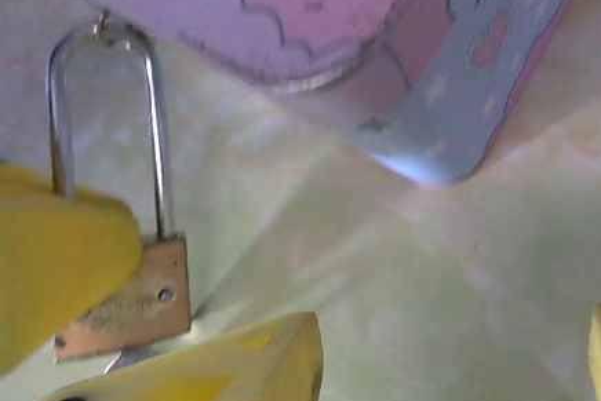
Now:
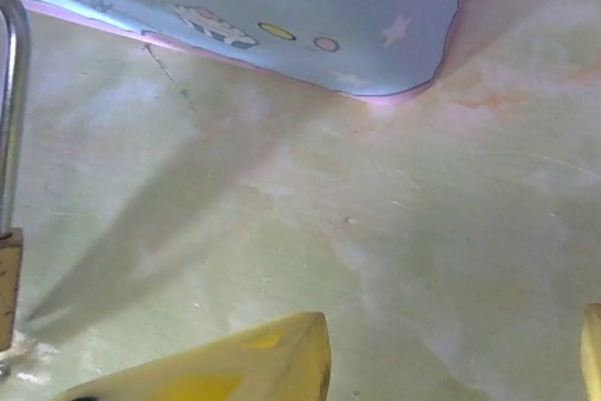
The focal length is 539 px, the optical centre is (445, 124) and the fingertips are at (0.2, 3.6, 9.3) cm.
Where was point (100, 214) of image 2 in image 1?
[261, 221]
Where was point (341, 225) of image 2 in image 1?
[471, 251]
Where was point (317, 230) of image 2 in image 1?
[449, 254]
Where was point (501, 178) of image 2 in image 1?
out of view
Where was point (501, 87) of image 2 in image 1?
out of view
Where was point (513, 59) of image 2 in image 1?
out of view
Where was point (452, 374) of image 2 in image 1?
[567, 392]
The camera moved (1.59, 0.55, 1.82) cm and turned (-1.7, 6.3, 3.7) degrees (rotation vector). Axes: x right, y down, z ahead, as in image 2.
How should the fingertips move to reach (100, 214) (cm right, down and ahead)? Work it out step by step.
Match in image 1: (261, 221)
Lens distortion: small
Corrected for the turn = (261, 221) rotated by (1.7, -6.3, -3.7) degrees = (200, 223)
Shift in x = 200 - 100 = 100 px
Pixels from centre = 200 - 445 = -245 px
Depth = (focal length * move right - pixels from centre * move ahead) / shift = (539 * 1.59 - (-245) * 1.82) / 100 = (857.01 - (-445.9)) / 100 = 1302.91 / 100 = 13.0 cm
Right of the camera = (x - centre x) * depth / focal length = (100 - 445) * 13.0 / 539 = -8.3 cm
Down from the camera = (y - centre y) * depth / focal length = (214 - 124) * 13.0 / 539 = 2.2 cm
From the fingertips = (right, down, depth) - fingertips = (-8.3, 2.2, 13.0) - (0.2, 3.6, 9.3) = (-8.5, -1.4, 3.7) cm
Between the fingers? no
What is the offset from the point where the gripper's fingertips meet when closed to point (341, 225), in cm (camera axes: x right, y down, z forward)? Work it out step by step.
Match in image 1: (471, 251)
Lens distortion: small
Corrected for the turn = (471, 251) rotated by (1.7, -6.3, -3.7) degrees = (419, 234)
Shift in x = 419 - 341 = 78 px
Pixels from centre = 419 - 445 = -26 px
Depth = (focal length * move right - pixels from centre * move ahead) / shift = (539 * 1.59 - (-26) * 1.82) / 78 = (857.01 - (-47.32)) / 78 = 904.33 / 78 = 11.6 cm
Right of the camera = (x - centre x) * depth / focal length = (341 - 445) * 11.6 / 539 = -2.2 cm
Down from the camera = (y - centre y) * depth / focal length = (225 - 124) * 11.6 / 539 = 2.2 cm
From the fingertips = (right, down, depth) - fingertips = (-2.2, 2.2, 11.6) - (0.2, 3.6, 9.3) = (-2.4, -1.4, 2.3) cm
Between the fingers? no
